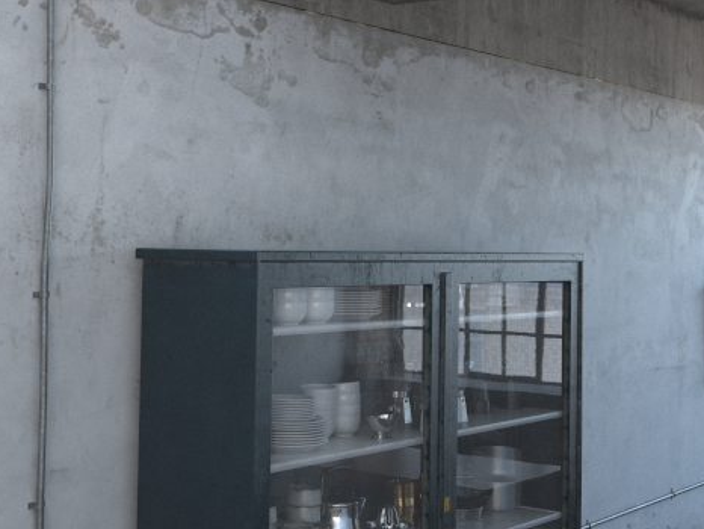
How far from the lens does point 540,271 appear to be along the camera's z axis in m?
6.04

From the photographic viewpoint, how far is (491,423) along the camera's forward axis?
18.9 ft

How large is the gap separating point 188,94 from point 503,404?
1958 millimetres

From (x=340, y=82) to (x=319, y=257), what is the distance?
1.32m

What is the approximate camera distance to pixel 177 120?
4.99 m

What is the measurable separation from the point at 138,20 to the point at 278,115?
2.79ft

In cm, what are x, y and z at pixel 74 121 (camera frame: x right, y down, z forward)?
(-96, -49, 459)

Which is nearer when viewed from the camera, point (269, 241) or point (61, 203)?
point (61, 203)

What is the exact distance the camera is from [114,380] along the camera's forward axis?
477 centimetres

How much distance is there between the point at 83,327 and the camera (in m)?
4.65

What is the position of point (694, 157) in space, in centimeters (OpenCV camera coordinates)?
(227, -71, 891)

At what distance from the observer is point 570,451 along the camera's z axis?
6.29 meters

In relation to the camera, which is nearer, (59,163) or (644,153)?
(59,163)

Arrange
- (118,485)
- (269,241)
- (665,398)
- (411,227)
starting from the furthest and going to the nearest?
(665,398) → (411,227) → (269,241) → (118,485)

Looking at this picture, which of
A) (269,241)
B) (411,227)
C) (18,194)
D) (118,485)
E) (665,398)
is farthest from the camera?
(665,398)

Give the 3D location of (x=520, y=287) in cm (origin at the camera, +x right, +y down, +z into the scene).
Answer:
(74, 10, 594)

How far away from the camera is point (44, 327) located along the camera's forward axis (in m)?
4.47

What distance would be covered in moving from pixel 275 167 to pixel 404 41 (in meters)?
1.11

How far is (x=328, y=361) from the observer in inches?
191

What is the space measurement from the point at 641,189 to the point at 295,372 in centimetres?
416

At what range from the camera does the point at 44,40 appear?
4.47 m

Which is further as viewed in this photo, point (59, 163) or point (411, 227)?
point (411, 227)

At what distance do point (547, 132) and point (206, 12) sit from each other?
108 inches
